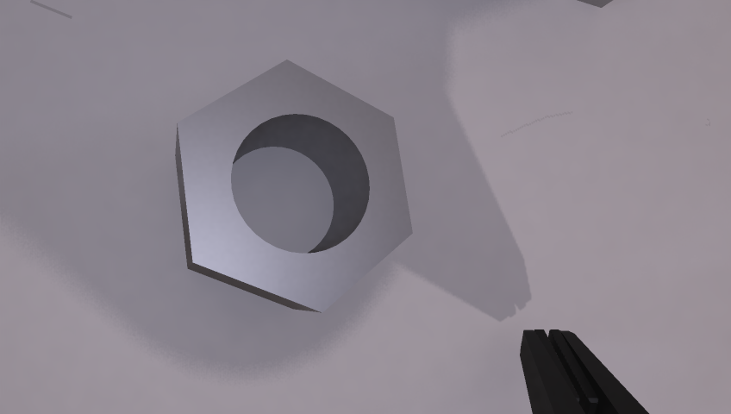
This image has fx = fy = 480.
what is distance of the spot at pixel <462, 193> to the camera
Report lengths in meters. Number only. 0.099
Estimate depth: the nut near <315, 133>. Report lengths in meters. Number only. 0.077
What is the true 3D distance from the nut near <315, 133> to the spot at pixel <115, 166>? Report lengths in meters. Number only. 0.032
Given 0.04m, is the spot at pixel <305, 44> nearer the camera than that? No.
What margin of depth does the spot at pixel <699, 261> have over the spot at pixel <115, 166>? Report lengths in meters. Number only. 0.048
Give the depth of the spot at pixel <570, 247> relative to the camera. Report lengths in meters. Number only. 0.108
